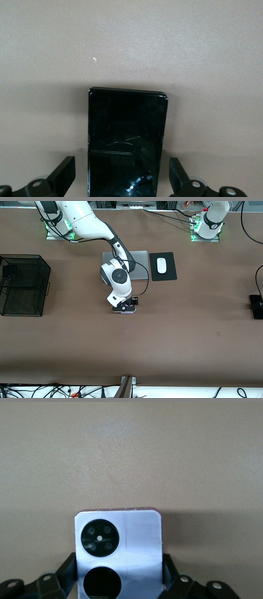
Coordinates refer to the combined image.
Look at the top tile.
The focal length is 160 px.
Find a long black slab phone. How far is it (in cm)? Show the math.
Pixel: (127, 123)
Edges: (88, 141), (162, 142)
Apparent size = √((162 − 88)² + (142 − 141)²) = 74 px
True size ≈ 6.7 cm
Distance = focal length × true size / apparent size = 160 × 6.7 / 74 = 14.5 cm
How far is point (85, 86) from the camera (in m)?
0.151
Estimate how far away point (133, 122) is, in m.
0.140
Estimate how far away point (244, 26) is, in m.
0.138
